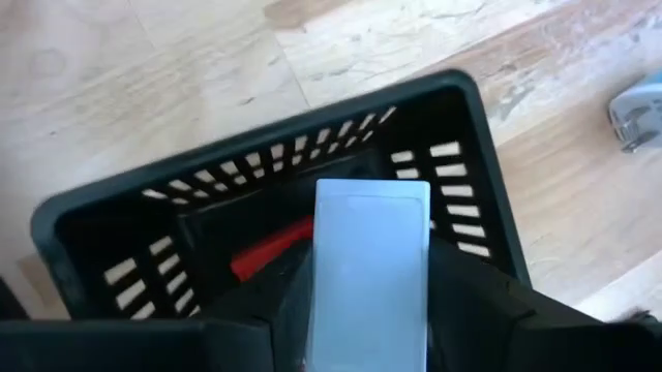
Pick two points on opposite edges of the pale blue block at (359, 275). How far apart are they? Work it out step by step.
Physical span ≈ 3.2 cm
Edges: (313, 274), (427, 277)
Span in the image = √((427 - 313)² + (277 - 274)²) = 114 px
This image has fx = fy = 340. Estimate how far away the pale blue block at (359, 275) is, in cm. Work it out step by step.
Depth = focal length · physical span / span in the image = 340 · 3.2 / 114 = 9.5 cm
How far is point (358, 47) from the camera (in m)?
0.138
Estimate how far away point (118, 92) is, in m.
0.120
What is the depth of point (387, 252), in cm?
9.3
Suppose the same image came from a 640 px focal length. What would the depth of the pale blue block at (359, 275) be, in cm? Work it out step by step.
Depth = focal length · physical span / span in the image = 640 · 3.2 / 114 = 18.0 cm
